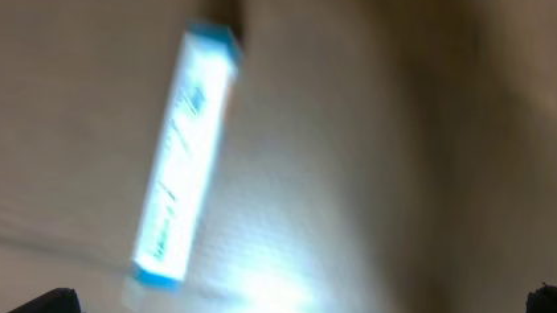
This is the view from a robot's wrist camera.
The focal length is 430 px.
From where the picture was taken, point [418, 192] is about 11.9 inches away.
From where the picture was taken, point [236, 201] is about 11.8 inches away.
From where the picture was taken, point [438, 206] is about 12.0 inches away.
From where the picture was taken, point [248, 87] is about 11.3 inches away.
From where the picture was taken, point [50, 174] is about 11.6 inches away.
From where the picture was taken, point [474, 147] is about 11.7 inches away.
